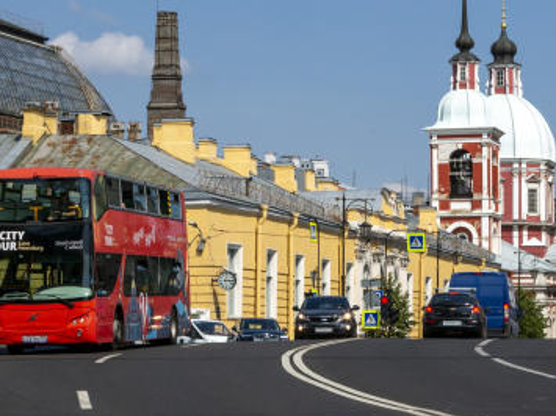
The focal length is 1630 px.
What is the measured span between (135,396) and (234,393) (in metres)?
1.26

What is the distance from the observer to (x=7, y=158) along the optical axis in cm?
6403

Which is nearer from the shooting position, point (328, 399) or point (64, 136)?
point (328, 399)

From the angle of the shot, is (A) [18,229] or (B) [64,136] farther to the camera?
(B) [64,136]

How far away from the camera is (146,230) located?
38627mm

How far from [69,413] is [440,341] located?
21.9 metres

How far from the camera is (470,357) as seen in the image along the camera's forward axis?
29590mm

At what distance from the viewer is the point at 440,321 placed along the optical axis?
176ft

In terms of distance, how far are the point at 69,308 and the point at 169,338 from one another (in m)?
7.51

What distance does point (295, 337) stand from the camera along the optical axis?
58521 mm

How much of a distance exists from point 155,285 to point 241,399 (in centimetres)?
1959

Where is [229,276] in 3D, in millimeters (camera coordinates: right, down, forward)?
(-1824, 2592, 62283)

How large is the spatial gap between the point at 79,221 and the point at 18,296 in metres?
2.11

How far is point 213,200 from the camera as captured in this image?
61444mm

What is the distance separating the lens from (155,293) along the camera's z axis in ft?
130

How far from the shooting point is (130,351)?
3479cm

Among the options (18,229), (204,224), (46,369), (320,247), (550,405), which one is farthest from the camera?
(320,247)

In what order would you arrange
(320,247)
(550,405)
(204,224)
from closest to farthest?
(550,405) → (204,224) → (320,247)

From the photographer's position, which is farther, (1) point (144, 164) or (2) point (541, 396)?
(1) point (144, 164)

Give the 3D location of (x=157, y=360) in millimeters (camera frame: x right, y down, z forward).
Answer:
(-2138, 2731, 29403)

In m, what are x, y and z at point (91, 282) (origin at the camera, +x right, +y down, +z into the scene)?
(-3.85, 1.55, 34.44)

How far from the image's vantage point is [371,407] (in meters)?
18.8

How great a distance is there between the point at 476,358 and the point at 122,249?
33.7ft
